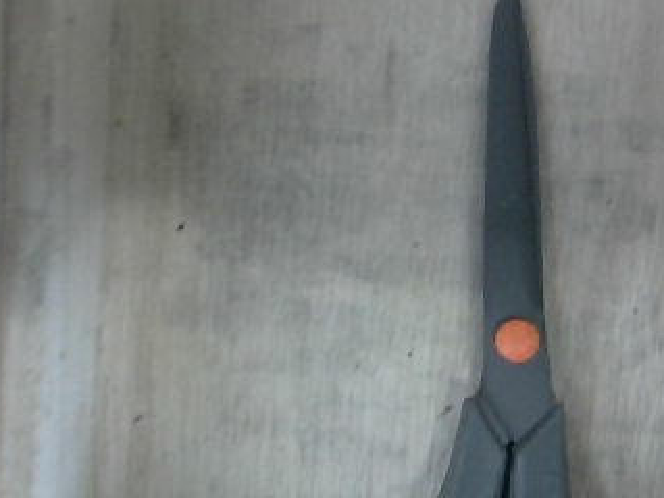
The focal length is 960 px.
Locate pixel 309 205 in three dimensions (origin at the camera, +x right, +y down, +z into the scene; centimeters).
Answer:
(-0.5, -1.0, 22.2)

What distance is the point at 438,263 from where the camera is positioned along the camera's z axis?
221mm

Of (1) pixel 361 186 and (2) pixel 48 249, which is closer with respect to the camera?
(2) pixel 48 249

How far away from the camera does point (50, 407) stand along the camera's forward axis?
0.672 ft

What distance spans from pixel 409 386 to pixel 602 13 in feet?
0.308

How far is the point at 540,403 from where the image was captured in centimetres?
21.3

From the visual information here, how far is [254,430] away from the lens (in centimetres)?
22.6

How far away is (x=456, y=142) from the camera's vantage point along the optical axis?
219mm

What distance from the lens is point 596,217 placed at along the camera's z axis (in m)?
0.218

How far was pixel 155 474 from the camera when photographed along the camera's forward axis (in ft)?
0.747

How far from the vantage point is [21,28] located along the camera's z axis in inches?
7.27

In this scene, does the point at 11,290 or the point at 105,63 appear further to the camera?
the point at 105,63

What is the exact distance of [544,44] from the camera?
0.708 feet

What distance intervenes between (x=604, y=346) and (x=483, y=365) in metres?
0.029

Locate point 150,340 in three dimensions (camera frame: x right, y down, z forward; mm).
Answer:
(-43, 22, 226)

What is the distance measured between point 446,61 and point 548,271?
0.053m

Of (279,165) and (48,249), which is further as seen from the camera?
(279,165)

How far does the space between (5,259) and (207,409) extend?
0.211 ft

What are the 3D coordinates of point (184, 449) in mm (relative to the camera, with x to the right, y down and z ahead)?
(-35, 48, 227)

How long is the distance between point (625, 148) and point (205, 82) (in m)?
0.096

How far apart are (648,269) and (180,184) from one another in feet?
0.356
